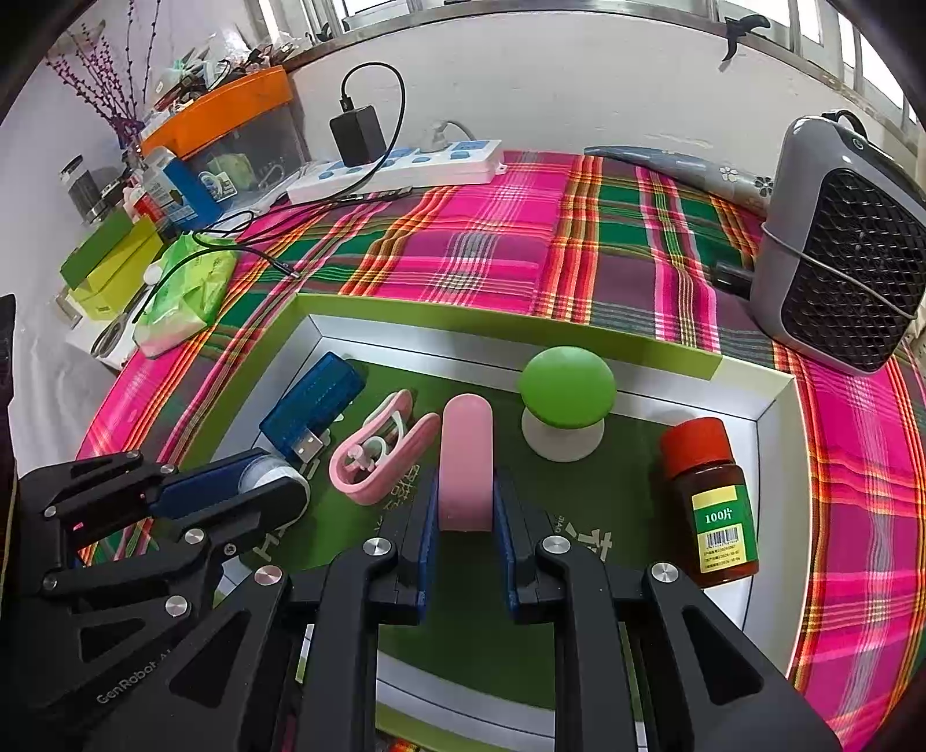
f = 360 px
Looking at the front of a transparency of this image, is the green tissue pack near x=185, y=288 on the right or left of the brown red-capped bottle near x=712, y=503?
left
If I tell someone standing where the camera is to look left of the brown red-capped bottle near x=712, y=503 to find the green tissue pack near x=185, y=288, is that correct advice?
yes
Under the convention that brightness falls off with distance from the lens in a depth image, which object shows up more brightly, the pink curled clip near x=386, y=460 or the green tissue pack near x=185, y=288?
the pink curled clip
